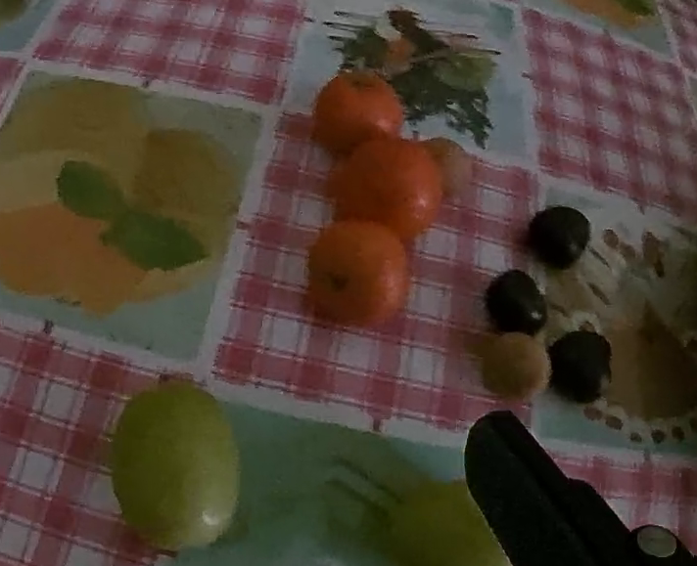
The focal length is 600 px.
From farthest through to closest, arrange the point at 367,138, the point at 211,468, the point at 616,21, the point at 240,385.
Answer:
1. the point at 616,21
2. the point at 367,138
3. the point at 240,385
4. the point at 211,468

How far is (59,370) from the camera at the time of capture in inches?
7.63

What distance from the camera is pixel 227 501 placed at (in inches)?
6.53

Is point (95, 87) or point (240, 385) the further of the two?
point (95, 87)

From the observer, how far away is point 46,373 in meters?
0.192

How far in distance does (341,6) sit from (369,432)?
0.216m

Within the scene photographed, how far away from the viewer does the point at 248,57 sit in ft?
0.882

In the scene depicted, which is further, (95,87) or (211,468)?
(95,87)

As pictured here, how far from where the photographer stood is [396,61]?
28.7cm

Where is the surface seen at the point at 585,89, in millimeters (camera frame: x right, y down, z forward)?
(138, -103, 308)

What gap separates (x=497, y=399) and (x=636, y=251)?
0.362 feet

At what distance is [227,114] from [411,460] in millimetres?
163

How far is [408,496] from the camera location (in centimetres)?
20.5

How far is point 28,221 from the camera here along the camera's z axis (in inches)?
8.41

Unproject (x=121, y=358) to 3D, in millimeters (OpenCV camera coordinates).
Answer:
(-79, 28, 201)

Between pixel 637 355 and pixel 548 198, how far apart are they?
83 millimetres

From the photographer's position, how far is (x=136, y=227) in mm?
223

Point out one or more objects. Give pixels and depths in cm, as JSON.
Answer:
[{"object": "dark plums", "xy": [518, 301], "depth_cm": 22.2}, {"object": "small brown fruit", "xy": [515, 364], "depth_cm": 21.3}, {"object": "green fruit", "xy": [174, 466], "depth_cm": 15.8}]
